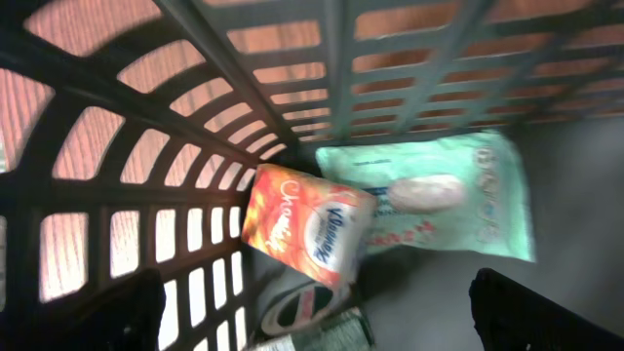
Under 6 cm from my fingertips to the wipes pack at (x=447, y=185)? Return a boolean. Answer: False
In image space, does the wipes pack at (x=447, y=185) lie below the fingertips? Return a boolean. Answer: False
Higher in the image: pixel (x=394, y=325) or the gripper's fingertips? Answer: The gripper's fingertips
